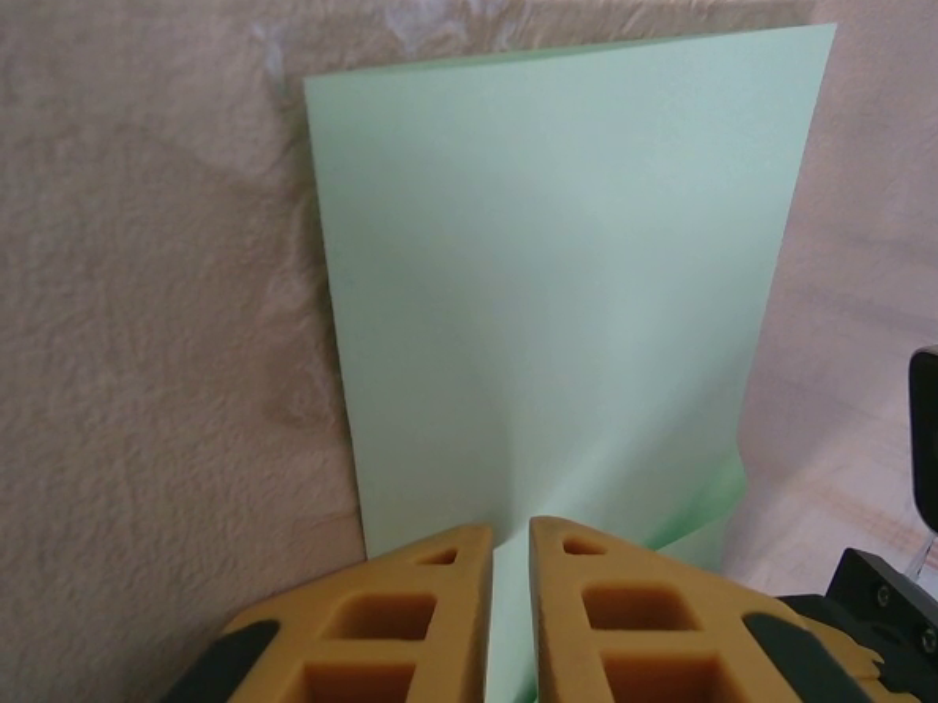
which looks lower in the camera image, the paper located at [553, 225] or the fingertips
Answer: the fingertips
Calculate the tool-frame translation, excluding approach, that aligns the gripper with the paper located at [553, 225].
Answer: 6 millimeters right; 48 millimeters up
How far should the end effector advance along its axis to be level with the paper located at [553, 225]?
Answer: 7 millimeters
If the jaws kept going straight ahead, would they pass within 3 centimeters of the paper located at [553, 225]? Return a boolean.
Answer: false
